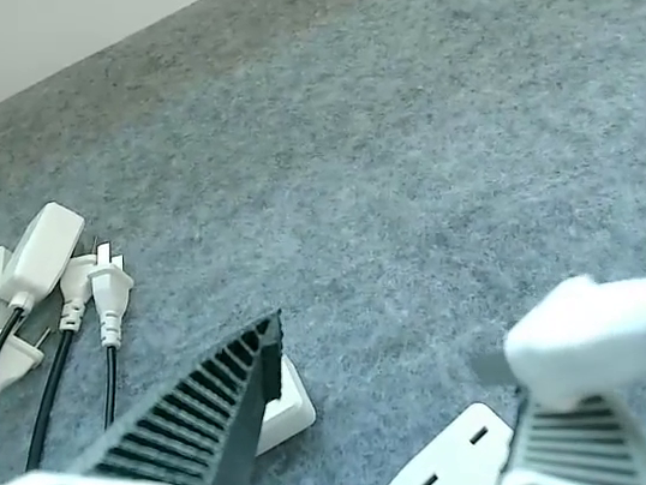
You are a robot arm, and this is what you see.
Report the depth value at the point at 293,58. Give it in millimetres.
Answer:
approx. 412mm
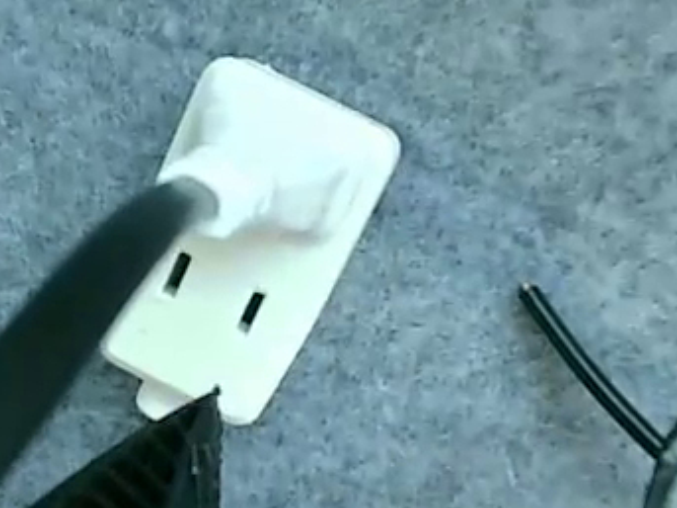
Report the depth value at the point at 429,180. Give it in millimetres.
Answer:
approx. 149mm
